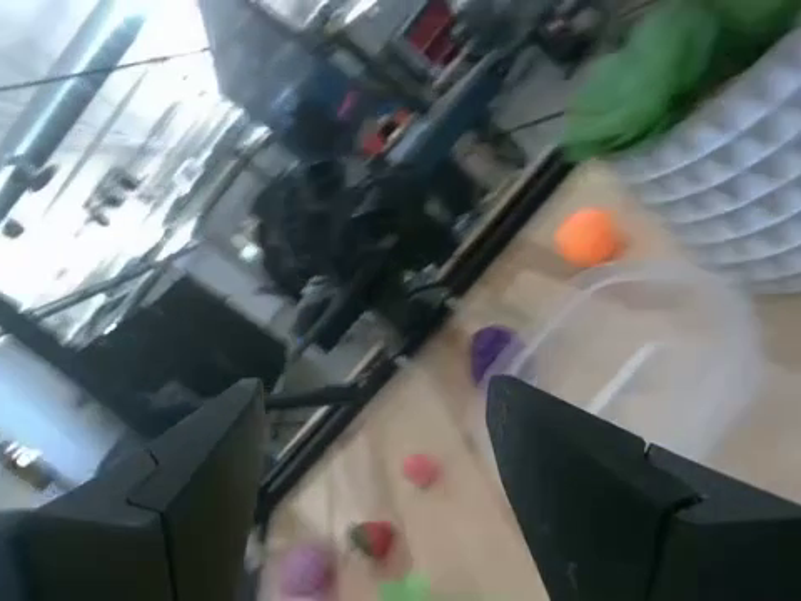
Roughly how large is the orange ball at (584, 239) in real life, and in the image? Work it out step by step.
Physical size ~ 5.1 cm
Opposite edges: (559, 252), (612, 226)
Apparent size = sqrt((612 - 559)**2 + (252 - 226)**2) = 59 px
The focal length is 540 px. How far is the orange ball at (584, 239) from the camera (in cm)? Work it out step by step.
Depth = focal length * physical size / apparent size = 540 * 5.1 / 59 = 46.7 cm
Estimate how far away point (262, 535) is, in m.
0.770
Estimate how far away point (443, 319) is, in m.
0.748
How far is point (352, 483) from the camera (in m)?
0.636
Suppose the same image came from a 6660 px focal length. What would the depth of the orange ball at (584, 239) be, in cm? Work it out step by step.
Depth = focal length * physical size / apparent size = 6660 * 5.1 / 59 = 575.7 cm
